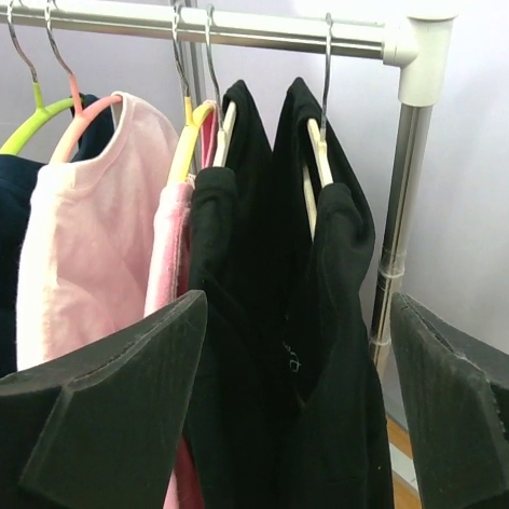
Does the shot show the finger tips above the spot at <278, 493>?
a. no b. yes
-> b.
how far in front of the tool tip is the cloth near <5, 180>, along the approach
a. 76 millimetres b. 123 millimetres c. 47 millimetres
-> b.
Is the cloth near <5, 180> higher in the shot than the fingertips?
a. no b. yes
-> b.
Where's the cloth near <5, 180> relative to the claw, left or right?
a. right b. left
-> b.
